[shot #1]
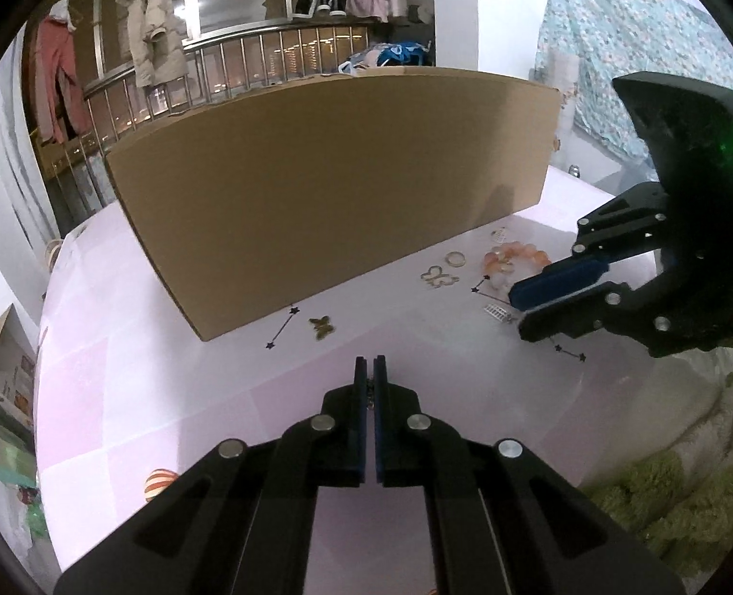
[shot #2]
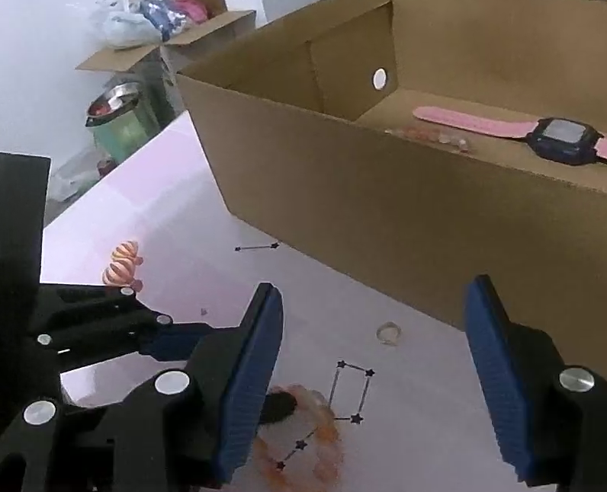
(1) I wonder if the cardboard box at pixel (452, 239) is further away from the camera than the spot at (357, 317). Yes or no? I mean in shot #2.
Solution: no
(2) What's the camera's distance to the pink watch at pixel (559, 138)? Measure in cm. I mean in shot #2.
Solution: 28.7
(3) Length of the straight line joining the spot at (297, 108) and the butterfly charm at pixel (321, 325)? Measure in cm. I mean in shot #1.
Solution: 10.8
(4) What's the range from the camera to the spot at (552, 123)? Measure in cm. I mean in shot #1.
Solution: 17.5
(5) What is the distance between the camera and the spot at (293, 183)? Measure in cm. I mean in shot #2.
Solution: 24.6
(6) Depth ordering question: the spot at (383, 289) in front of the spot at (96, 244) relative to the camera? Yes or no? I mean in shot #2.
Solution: yes
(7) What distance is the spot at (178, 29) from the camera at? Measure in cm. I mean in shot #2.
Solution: 127.1
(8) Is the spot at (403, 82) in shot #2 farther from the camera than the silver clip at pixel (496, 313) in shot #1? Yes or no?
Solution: yes
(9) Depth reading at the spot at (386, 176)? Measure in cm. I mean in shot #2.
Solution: 18.3
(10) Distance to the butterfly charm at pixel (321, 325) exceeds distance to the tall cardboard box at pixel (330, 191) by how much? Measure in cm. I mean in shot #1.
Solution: 2.4
